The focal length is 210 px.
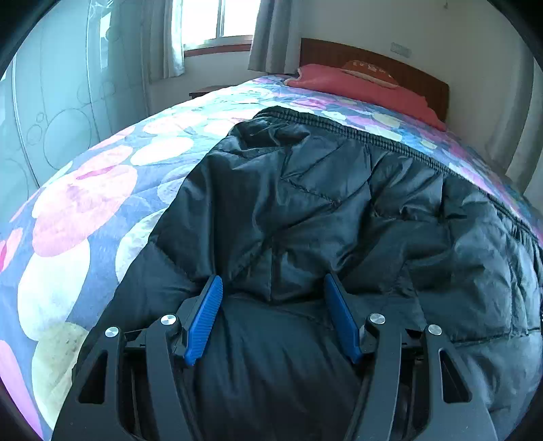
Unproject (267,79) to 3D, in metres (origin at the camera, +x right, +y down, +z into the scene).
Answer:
(-0.040, -0.884, 1.019)

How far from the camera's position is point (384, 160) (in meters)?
0.142

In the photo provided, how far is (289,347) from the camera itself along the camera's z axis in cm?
8.9

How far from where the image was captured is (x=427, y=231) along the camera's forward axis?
0.385ft

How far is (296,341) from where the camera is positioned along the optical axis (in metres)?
0.092

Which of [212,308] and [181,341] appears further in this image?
[212,308]

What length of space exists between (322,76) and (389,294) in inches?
51.29

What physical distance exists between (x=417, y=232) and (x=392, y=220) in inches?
0.85

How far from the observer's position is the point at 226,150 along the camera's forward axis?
0.486 feet

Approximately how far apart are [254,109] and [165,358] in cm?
51.1

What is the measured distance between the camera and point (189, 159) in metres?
0.235

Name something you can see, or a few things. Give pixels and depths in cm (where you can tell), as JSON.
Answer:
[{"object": "bedspread", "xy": [85, 203]}, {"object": "black quilted jacket", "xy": [339, 210], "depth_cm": 12.3}]

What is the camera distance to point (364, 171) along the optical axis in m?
0.138

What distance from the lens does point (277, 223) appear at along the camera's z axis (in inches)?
4.76

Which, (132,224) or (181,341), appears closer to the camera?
(181,341)

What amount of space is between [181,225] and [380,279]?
4.87 inches

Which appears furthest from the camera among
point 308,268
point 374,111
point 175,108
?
point 374,111

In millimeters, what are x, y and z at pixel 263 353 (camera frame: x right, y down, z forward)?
(-5, 60, 86)
